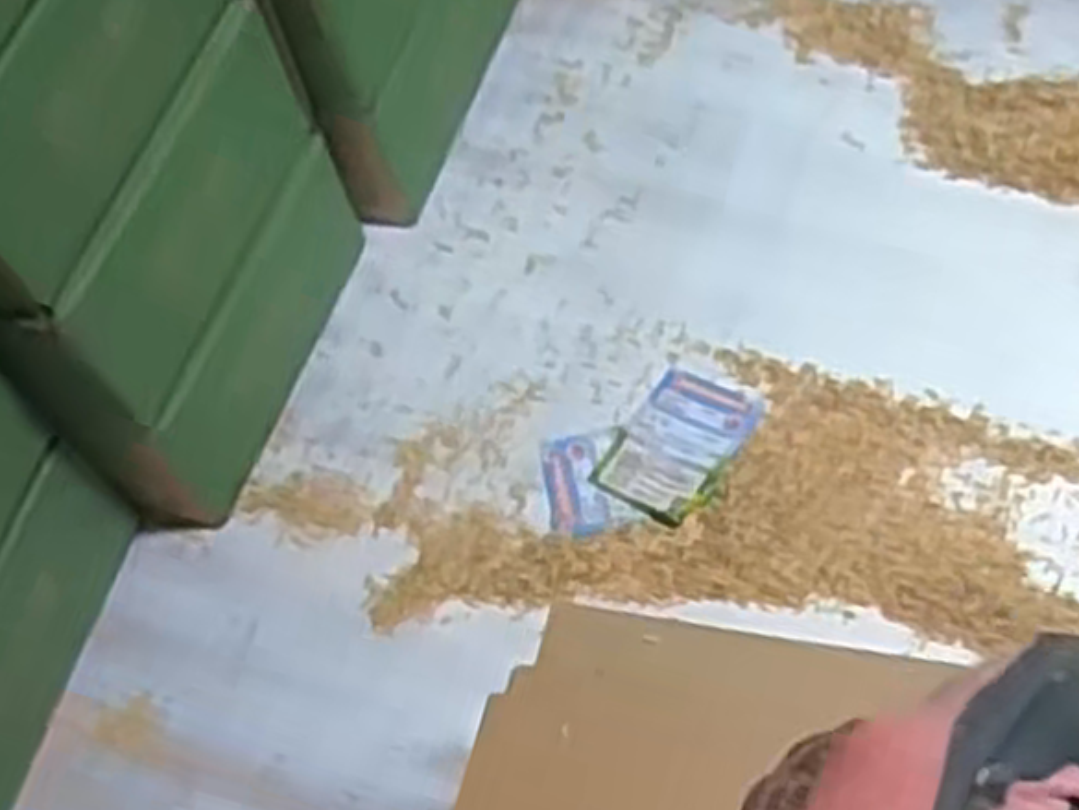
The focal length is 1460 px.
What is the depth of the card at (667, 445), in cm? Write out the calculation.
Edge pixels: (727, 382), (625, 508)
Real size ≈ 8.4 cm
Apparent size = √((727 − 625)² + (508 − 382)²) = 162 px
Distance from the camera = focal length × real size ÷ apparent size = 1460 × 8.4 ÷ 162 = 75.7 cm
